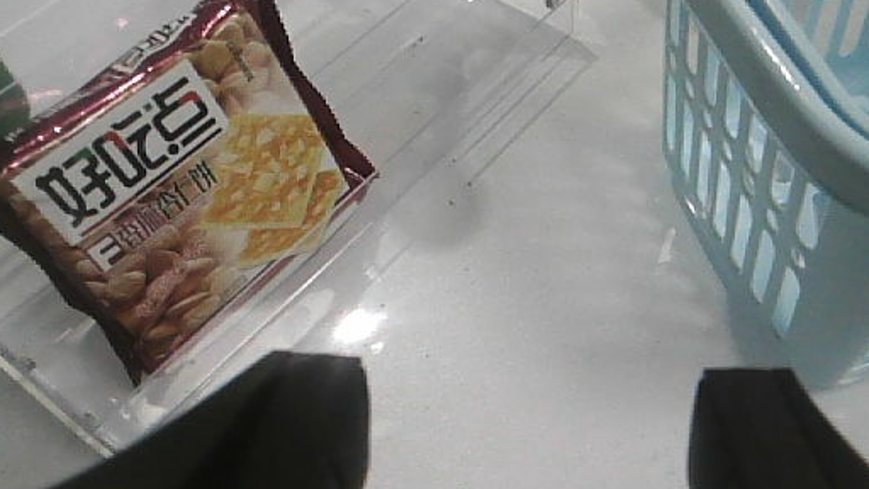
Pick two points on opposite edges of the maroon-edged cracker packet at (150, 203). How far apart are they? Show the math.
Real size ≈ 13.5 cm
Endpoints: (50, 274), (313, 88)
Size in the image = sqrt((313 - 50)^2 + (274 - 88)^2) = 322 px
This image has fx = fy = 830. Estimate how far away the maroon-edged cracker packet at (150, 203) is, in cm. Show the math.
Depth = focal length * real size / size in the image = 830 * 13.5 / 322 = 34.8 cm
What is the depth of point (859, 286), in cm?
29.1
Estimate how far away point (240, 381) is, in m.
0.102
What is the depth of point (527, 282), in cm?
41.9
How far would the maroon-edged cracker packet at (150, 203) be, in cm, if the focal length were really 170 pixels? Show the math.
Depth = focal length * real size / size in the image = 170 * 13.5 / 322 = 7.1 cm
